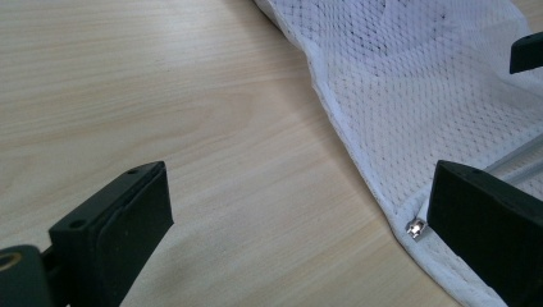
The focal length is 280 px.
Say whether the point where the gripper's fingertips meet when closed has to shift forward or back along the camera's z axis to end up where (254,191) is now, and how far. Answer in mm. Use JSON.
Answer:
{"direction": "forward", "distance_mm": 41}

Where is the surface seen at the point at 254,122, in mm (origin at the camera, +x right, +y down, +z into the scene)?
(-11, -20, 176)

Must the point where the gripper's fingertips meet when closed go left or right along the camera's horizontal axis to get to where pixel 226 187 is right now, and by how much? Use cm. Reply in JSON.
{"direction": "left", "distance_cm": 3.4}

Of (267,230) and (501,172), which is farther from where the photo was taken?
(501,172)

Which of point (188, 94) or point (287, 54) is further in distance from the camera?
point (287, 54)

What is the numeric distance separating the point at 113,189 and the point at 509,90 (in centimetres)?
30.8

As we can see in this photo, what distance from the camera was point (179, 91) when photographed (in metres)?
0.173

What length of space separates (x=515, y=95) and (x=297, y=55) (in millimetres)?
197

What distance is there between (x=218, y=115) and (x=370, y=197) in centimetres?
10.6

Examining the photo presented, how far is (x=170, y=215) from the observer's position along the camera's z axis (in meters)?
0.098

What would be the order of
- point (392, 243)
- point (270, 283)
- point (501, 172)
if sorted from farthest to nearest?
1. point (501, 172)
2. point (392, 243)
3. point (270, 283)

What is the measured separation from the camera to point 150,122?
15.8cm

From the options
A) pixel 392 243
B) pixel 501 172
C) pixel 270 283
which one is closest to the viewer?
pixel 270 283

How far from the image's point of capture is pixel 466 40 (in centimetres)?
24.9

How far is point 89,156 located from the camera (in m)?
0.141

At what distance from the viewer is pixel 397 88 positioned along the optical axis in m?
0.210

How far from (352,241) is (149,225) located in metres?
0.113

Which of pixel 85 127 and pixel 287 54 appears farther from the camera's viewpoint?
pixel 287 54

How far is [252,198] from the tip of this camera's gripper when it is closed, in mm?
46

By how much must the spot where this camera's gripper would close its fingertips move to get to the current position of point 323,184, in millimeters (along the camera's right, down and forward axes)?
(21, 11, 53)

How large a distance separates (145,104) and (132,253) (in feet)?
0.366

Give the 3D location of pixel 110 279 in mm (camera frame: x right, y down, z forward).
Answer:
(-38, 29, 64)

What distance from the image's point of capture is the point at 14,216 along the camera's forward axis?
0.397 feet

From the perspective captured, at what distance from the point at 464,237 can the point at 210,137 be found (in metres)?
0.128

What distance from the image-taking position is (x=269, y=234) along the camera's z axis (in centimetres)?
14.5

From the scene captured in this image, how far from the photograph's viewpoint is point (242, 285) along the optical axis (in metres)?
0.131

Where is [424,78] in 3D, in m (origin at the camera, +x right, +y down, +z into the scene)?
(0.123, -0.060, 0.222)
